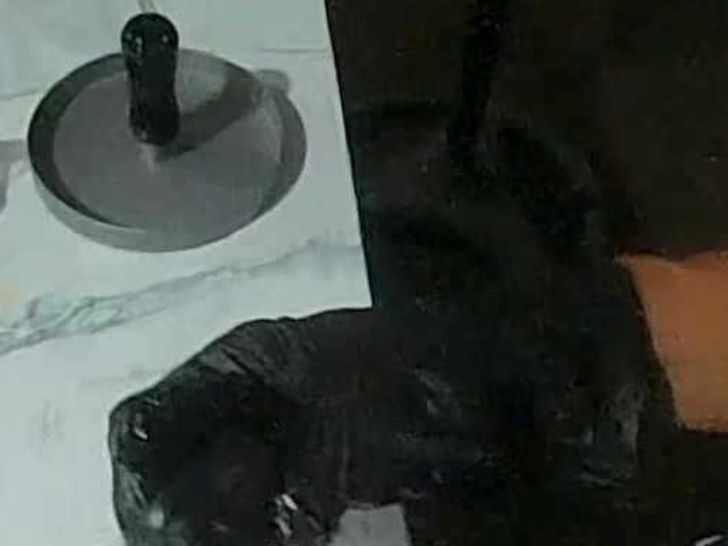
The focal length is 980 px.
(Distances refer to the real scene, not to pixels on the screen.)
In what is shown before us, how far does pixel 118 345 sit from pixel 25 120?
13.0 centimetres

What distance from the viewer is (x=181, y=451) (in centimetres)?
25.3

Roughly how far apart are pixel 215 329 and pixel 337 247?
0.064m

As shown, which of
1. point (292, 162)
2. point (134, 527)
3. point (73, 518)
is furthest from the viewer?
point (292, 162)

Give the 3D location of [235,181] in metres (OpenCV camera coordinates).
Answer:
(-0.056, -0.040, 0.425)

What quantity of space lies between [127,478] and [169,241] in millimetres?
168

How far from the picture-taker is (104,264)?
15.33 inches

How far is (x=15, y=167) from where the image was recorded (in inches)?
16.28

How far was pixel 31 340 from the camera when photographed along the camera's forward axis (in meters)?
0.367

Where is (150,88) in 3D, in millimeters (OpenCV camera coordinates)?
(-87, -76, 394)

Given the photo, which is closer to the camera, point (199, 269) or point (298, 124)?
point (199, 269)

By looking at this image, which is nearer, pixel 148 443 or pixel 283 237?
pixel 148 443

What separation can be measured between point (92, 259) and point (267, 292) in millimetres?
73

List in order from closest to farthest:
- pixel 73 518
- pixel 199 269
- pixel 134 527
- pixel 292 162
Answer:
pixel 134 527 → pixel 73 518 → pixel 199 269 → pixel 292 162

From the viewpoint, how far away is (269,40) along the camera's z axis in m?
0.477

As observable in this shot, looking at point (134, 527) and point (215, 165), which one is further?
point (215, 165)

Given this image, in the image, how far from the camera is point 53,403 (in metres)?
0.352

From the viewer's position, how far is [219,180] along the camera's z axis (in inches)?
16.69

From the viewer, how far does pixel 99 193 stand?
40.4 cm

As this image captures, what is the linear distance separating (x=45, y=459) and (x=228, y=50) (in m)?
0.218

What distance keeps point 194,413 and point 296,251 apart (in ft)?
0.515

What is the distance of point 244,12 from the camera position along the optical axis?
19.17 inches

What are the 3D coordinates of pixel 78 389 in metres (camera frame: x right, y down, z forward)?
(-0.106, 0.043, 0.357)
